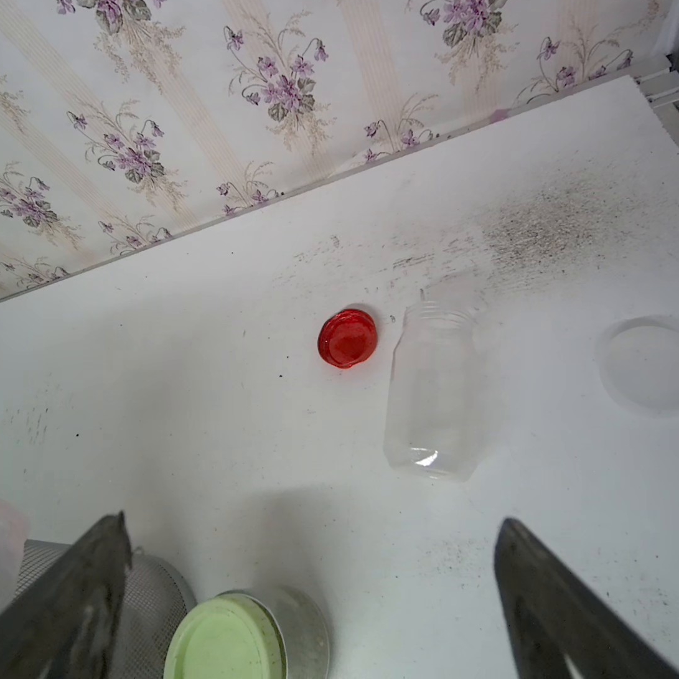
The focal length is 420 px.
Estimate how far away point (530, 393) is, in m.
0.361
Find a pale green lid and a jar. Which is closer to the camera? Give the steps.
Pale green lid: at (224, 643), depth ~ 27.5 cm
Jar: at (432, 418), depth ~ 37.9 cm
Compare the depths: 27.5 < 37.9
Closer: pale green lid
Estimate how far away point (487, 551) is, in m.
0.325
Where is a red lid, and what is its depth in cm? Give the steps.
Location: (349, 330)
Endpoints: (319, 352), (374, 324)
Apparent span = sqrt((374 - 319)**2 + (352 - 324)**2) = 62 px
Real span ~ 6.5 cm
Distance = focal length * real span / apparent span = 420 * 6.5 / 62 = 44.0 cm
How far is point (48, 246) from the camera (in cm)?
72.4
